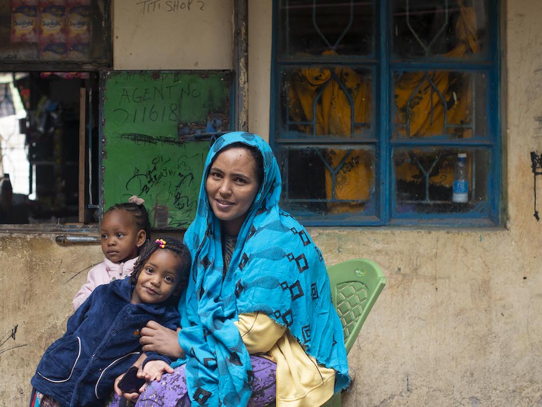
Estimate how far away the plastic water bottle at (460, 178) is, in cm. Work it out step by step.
Edges: (461, 152), (460, 203)
Physical span ~ 24.8 cm
Span in pixels = sqrt((461 - 460)**2 + (203 - 152)**2) = 51 px
Focal length ~ 880 px
Distance from the camera = focal length * physical span / span in pixels = 880 * 24.8 / 51 = 427.9 cm
